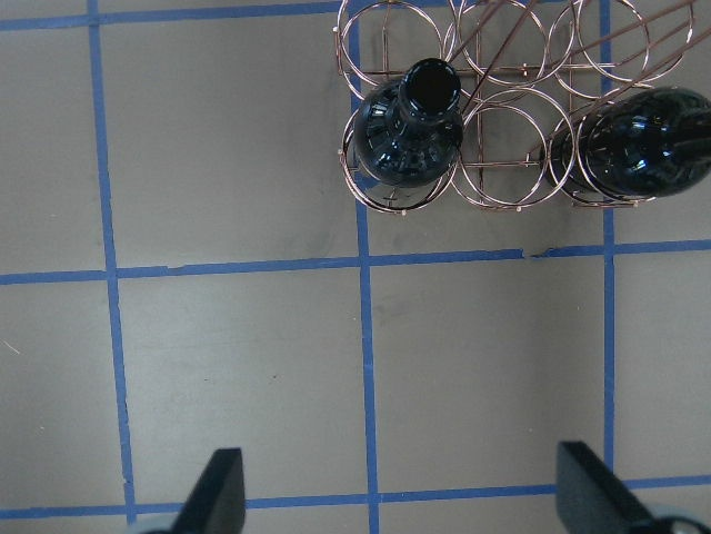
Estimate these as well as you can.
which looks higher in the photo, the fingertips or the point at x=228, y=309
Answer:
In the photo, the point at x=228, y=309 appears higher than the fingertips.
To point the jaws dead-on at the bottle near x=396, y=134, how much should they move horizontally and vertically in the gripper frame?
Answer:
Move 10 millimeters right and 123 millimeters up.
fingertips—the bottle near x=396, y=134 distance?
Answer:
It's 198 millimeters.
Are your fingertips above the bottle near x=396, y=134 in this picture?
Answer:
No.
